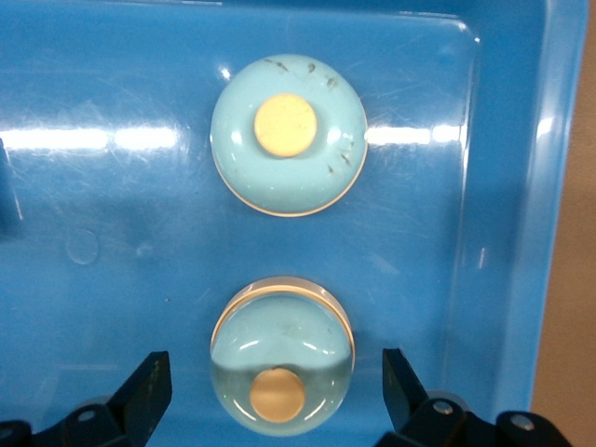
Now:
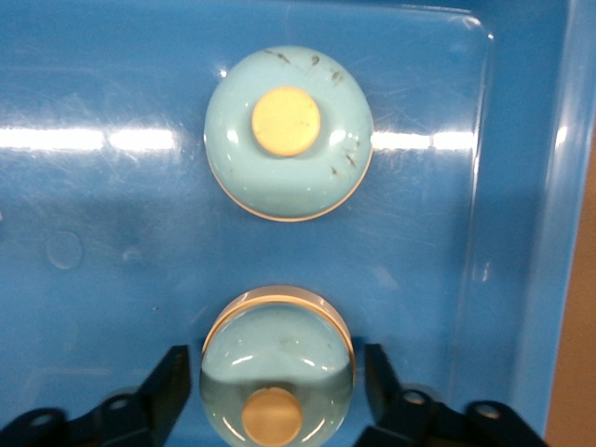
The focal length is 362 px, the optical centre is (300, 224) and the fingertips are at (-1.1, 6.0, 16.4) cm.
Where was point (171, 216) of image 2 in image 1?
[181, 213]
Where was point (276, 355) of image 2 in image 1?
[280, 339]
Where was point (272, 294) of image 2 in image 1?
[275, 284]
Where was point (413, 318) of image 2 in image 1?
[409, 305]
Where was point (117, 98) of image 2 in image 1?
[129, 104]
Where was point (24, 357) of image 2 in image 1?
[42, 353]
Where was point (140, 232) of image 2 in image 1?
[152, 228]
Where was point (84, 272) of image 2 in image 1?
[101, 267]
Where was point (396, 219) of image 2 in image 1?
[390, 212]
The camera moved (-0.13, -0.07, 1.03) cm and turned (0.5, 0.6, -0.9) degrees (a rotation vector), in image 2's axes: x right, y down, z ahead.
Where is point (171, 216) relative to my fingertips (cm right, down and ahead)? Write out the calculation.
In image 1: (181, 213)
Lens distortion: small
With the camera's turn undone = (181, 213) rotated by (-0.5, -0.6, 0.9) degrees = (177, 214)
Parallax in x = 177 - 171 = 6 px, too small to triangulate
Depth by eye ≈ 15.1 cm
Right of the camera = (x - centre x) * depth / focal length = (171 - 300) * 15.1 / 362 = -5.4 cm
Down from the camera = (y - centre y) * depth / focal length = (216 - 224) * 15.1 / 362 = -0.3 cm
Offset = (right, down, depth) - fingertips = (-5.4, -0.3, 15.1) - (-1.1, 6.0, 16.4) = (-4.3, -6.3, -1.3) cm
Between the fingers? no
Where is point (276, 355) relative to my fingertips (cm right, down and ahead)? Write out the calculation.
In image 1: (280, 339)
Lens distortion: small
With the camera's turn undone = (280, 339) rotated by (-0.5, -0.6, 0.9) degrees = (274, 342)
Parallax in y = 342 - 355 = -13 px
Pixels from centre = 342 - 224 = 118 px
Depth = (focal length * move down - pixels from centre * move ahead) / parallax = (362 * (-0.07) - 118 * 1.03) / (-13) = (-25.34 - 121.54) / (-13) = -146.88 / (-13) = 11.3 cm
Right of the camera = (x - centre x) * depth / focal length = (276 - 300) * 11.3 / 362 = -0.7 cm
Down from the camera = (y - centre y) * depth / focal length = (355 - 224) * 11.3 / 362 = 4.1 cm
Offset = (right, down, depth) - fingertips = (-0.7, 4.1, 11.3) - (-1.1, 6.0, 16.4) = (0.4, -1.9, -5.1) cm
Between the fingers? no
